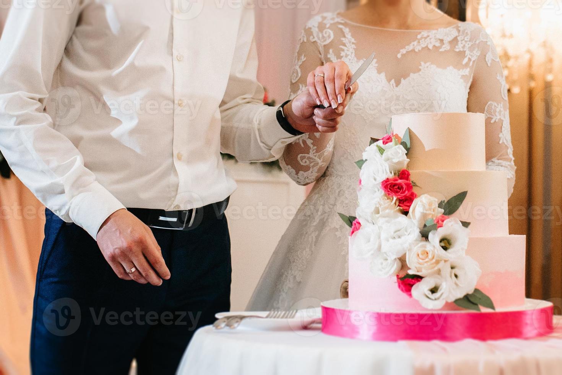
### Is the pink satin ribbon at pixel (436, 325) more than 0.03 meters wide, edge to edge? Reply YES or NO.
YES

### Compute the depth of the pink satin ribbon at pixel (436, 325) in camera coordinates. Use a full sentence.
The depth of the pink satin ribbon at pixel (436, 325) is 1.36 meters.

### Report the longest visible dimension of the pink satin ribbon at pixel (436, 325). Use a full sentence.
The object referred to as the pink satin ribbon at pixel (436, 325) is roughly 0.39 meters long.

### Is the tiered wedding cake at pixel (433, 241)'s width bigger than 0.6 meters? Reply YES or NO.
NO

